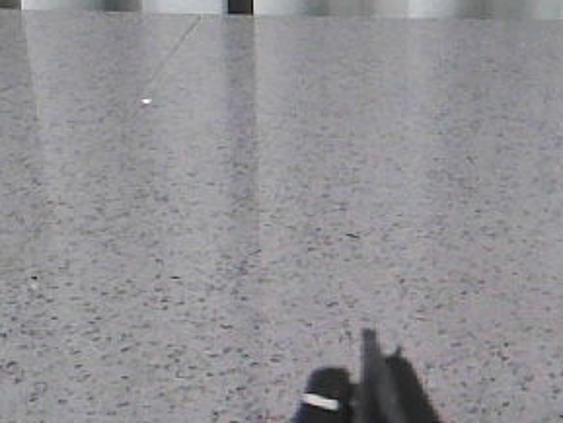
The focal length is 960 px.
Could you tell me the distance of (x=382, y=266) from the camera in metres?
0.346

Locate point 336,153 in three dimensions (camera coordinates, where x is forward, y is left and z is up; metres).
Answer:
(0.445, -0.025, 0.027)

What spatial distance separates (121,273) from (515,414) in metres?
0.149

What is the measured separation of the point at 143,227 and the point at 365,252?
0.292 ft

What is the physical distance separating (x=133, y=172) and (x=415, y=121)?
0.146 meters

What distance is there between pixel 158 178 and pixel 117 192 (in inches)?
0.81

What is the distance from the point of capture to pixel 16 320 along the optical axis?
32.1 centimetres

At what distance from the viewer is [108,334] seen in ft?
1.023

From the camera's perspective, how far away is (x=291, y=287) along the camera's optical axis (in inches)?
13.19

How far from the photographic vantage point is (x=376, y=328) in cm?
30.9

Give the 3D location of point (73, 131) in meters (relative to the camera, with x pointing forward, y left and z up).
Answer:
(0.477, 0.102, 0.039)

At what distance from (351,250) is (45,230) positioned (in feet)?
0.390

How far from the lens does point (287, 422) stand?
0.880ft

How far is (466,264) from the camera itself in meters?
0.346

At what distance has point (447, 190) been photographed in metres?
0.404

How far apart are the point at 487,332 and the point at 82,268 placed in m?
0.145

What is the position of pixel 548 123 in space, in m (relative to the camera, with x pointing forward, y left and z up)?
(0.475, -0.135, 0.044)

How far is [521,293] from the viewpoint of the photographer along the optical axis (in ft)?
1.072
